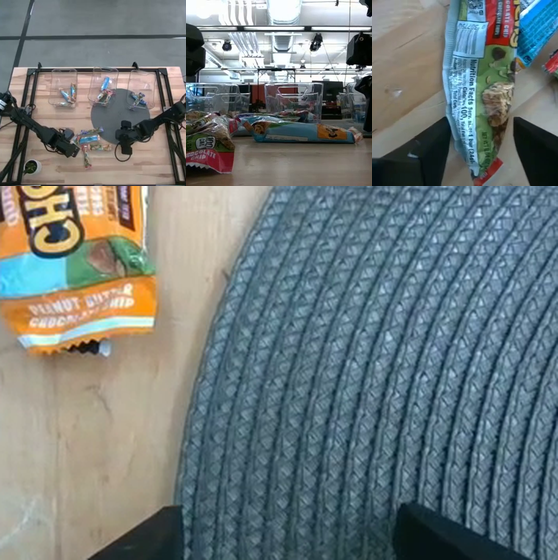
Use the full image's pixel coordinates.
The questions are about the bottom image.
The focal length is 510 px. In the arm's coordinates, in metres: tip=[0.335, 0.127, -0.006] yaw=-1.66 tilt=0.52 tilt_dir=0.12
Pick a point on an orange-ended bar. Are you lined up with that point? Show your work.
Orange-ended bar: at (69, 259)
Going straight down, the gripper lands at: (303, 532)
Error right in the picture ≈ -0.049 m
Error up in the picture ≈ 0.057 m
Picture right, in the arm's axes = (cos(yaw), sin(yaw)) = (cos(-1.66), sin(-1.66)) = (-0.089, -0.996)
Picture up, in the arm's axes = (-sin(yaw), cos(yaw)) = (0.996, -0.089)
Move = error right × picture right + error up × picture up = -0.049 × (-0.089, -0.996) + 0.057 × (0.996, -0.089) = (0.061, 0.044) m
New position = tip + move = (0.335, 0.127) + (0.061, 0.044) = (0.396, 0.171) m
Distance to move = √(0.061² + 0.044²) = 0.075 m
Lined up (within 0.02 m)? 0.075 ≥ 0.02, so no
